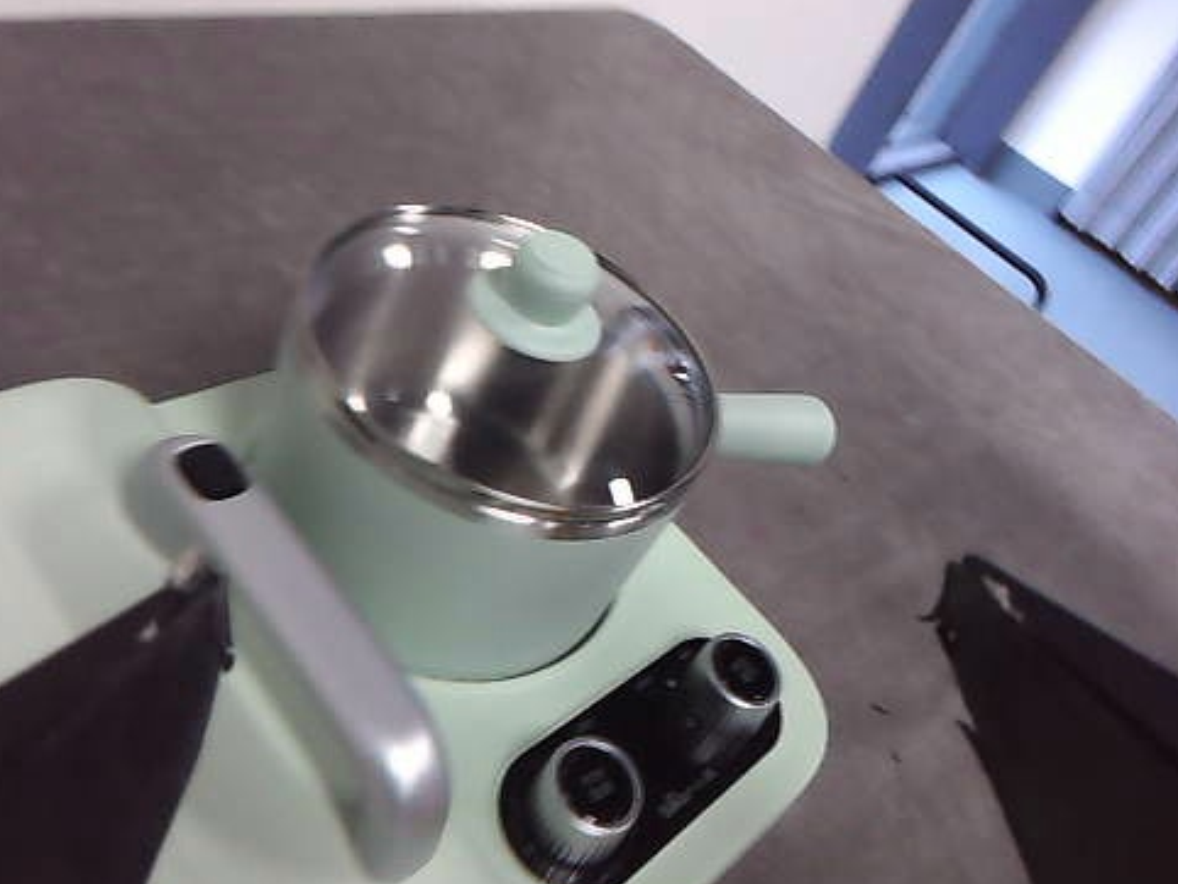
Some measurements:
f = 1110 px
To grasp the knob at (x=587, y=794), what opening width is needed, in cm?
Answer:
The knob at (x=587, y=794): about 3.6 centimeters.
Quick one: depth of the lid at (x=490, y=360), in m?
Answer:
It's about 0.368 meters away.
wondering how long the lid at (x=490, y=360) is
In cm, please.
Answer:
I'd say 14.9 centimeters.
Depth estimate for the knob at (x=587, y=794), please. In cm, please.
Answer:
Close to 35.8 centimeters.
